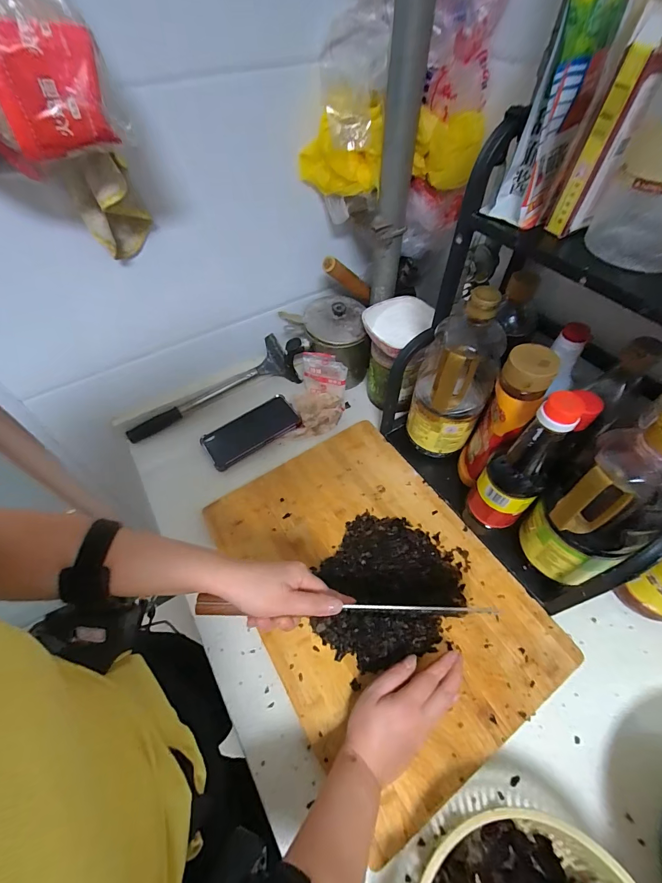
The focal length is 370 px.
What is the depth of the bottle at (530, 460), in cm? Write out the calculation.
Edge pixels: (570, 391), (478, 530)
Physical size ≈ 19.3 cm
Size in the image = sqrt((570 - 478)^2 + (530 - 391)^2) = 167 px
Depth = focal length * physical size / size in the image = 370 * 19.3 / 167 = 42.8 cm
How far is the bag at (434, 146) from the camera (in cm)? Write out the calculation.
Edge pixels: (299, 153), (482, 143)
Physical size ≈ 24.0 cm
Size in the image = sqrt((482 - 299)^2 + (153 - 143)^2) = 183 px
Depth = focal length * physical size / size in the image = 370 * 24.0 / 183 = 48.5 cm
